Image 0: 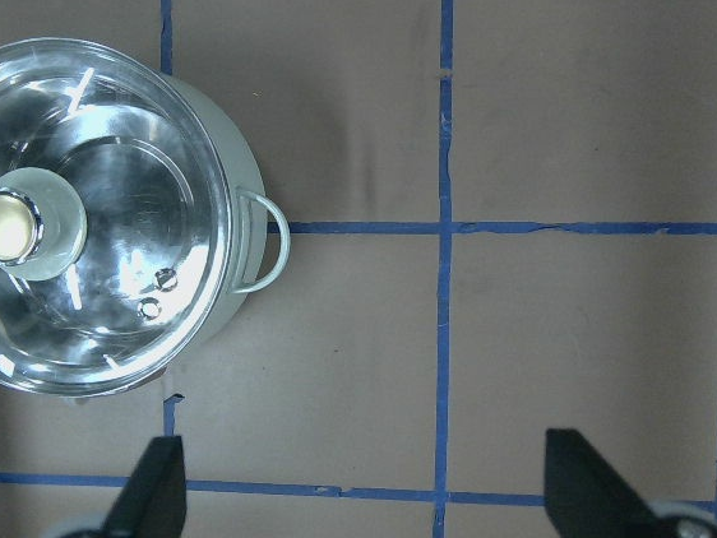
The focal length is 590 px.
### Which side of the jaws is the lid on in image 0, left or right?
Left.

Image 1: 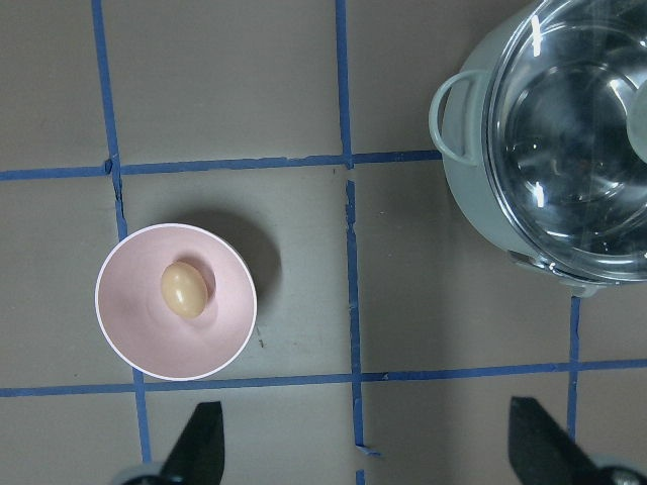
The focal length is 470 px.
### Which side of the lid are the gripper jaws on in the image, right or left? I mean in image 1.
Left.

